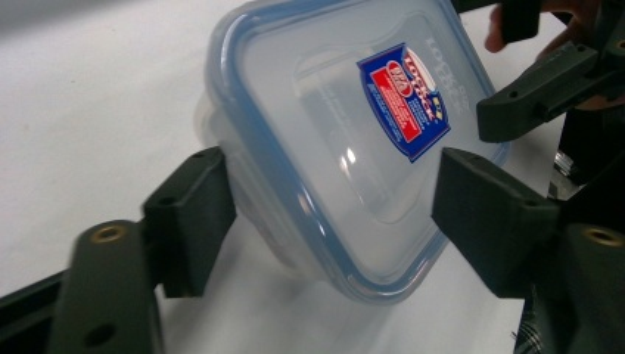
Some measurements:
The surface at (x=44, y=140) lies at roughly 11.3 centimeters from the camera.
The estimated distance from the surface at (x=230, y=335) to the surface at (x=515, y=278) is 8.8 centimeters.
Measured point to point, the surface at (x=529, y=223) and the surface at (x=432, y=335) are 9.5 centimeters apart.
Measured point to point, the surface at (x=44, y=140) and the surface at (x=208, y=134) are 5.7 centimeters apart.
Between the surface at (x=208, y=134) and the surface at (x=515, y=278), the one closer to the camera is the surface at (x=515, y=278).
